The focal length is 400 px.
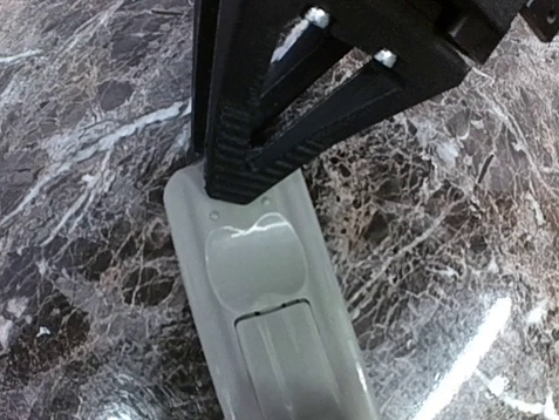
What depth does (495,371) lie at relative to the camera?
13.7cm

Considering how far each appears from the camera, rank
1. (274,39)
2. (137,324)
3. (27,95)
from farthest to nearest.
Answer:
(27,95)
(137,324)
(274,39)

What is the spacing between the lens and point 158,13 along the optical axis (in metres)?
0.174

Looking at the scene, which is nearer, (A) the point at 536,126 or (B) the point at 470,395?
(B) the point at 470,395

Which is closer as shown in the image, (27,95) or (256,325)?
(256,325)

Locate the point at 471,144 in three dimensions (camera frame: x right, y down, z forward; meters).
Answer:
(0.084, -0.030, 0.162)

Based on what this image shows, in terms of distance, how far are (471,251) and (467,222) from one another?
0.012 metres

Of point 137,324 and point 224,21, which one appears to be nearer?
point 224,21

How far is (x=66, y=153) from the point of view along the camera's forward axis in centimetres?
15.3

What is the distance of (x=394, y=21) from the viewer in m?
0.078

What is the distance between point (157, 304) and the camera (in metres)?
0.139

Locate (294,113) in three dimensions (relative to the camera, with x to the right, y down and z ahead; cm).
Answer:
(0.6, -3.9, 16.2)

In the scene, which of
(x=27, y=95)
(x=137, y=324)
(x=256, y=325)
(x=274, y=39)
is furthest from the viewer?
(x=27, y=95)

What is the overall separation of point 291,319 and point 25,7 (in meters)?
0.215

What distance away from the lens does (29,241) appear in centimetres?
14.3

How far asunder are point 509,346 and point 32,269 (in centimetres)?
19.6

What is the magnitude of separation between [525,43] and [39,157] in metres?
0.251

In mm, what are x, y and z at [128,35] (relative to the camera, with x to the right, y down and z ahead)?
(-72, -83, 170)

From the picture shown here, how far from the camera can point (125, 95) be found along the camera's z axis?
0.161 meters

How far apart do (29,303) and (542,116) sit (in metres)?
0.248

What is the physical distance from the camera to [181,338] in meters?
0.136

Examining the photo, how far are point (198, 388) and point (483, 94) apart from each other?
0.583 feet

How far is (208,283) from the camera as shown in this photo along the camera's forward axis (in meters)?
0.121
